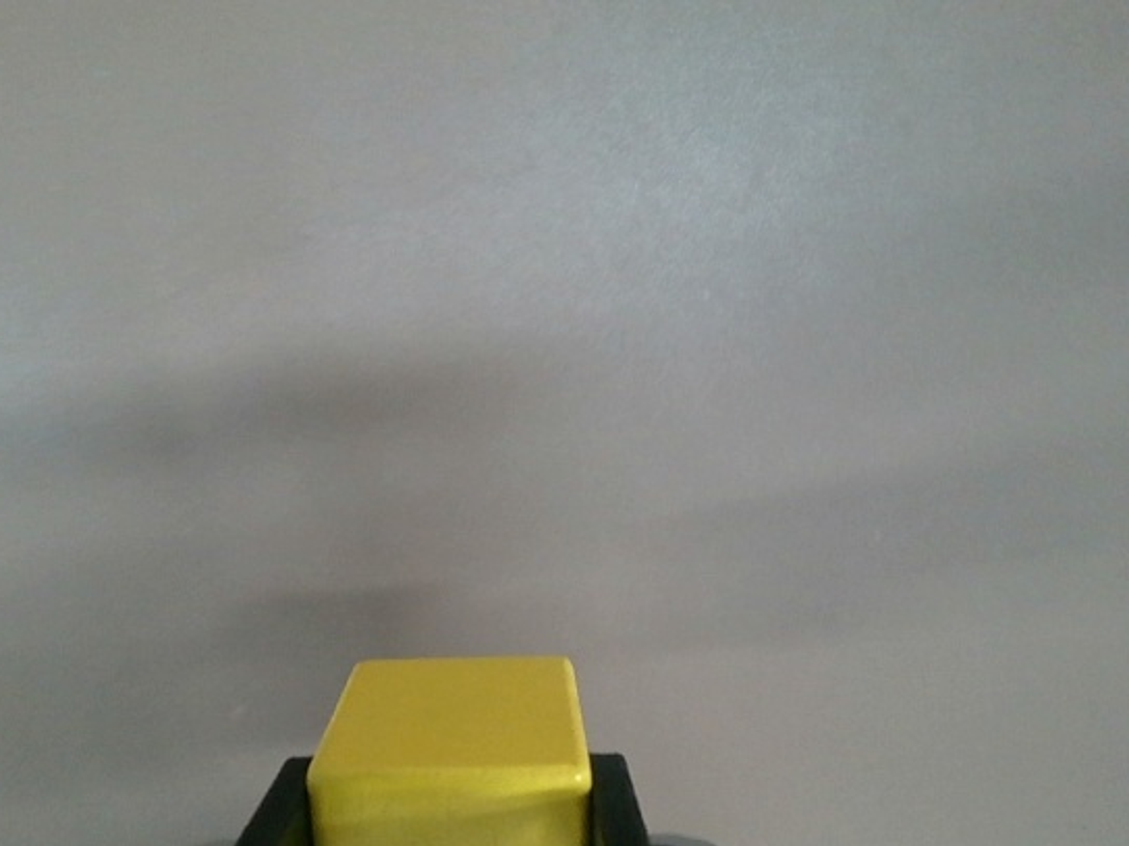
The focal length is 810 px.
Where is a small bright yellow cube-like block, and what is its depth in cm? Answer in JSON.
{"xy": [449, 776], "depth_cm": 13.3}
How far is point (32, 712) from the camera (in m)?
0.30
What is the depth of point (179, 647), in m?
0.30
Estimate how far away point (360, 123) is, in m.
0.25
